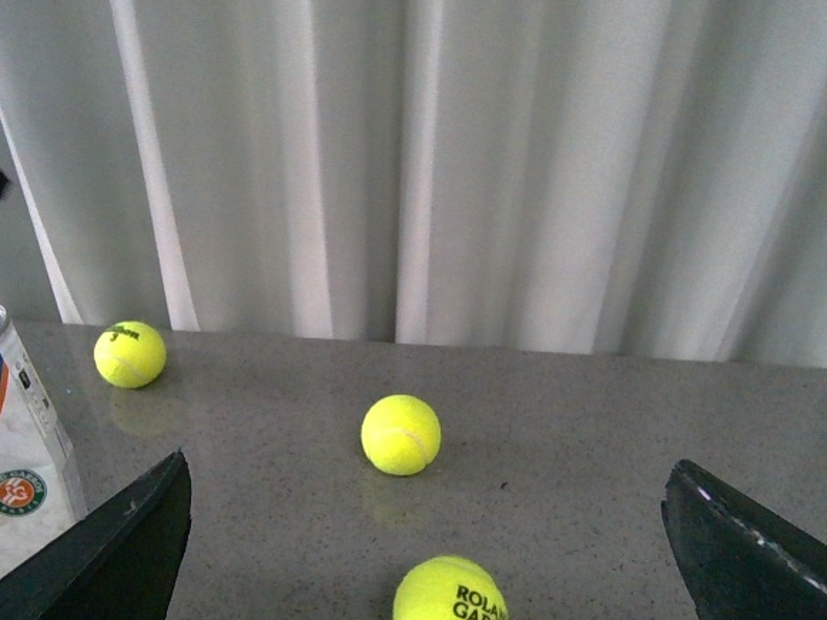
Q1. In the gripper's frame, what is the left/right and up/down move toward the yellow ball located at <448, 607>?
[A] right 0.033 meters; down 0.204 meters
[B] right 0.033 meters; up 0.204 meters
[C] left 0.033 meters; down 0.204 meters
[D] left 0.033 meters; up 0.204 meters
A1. A

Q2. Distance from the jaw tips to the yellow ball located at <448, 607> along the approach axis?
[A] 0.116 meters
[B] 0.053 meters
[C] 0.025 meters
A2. A

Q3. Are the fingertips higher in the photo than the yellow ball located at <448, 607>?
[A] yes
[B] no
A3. A

